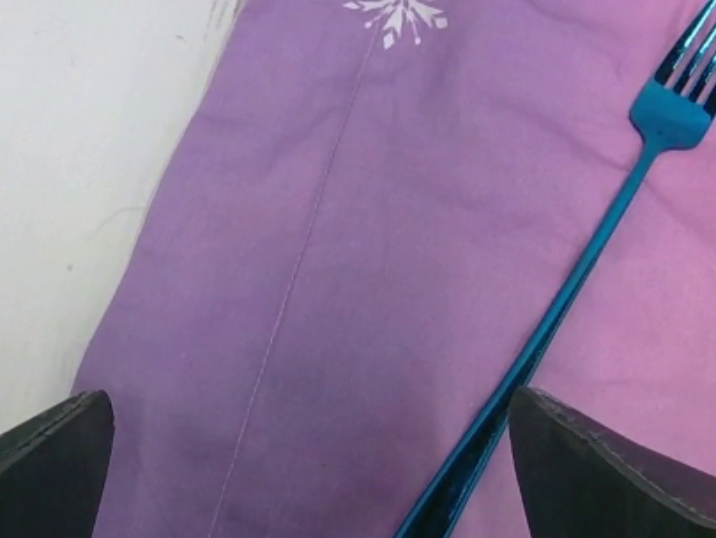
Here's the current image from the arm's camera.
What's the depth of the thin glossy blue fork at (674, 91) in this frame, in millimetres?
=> 237 millimetres
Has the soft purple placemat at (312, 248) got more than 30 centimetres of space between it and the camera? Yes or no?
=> no
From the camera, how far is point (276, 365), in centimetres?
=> 19 centimetres
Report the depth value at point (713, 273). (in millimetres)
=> 209 millimetres
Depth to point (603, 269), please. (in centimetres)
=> 21 centimetres
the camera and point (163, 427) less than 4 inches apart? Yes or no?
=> no
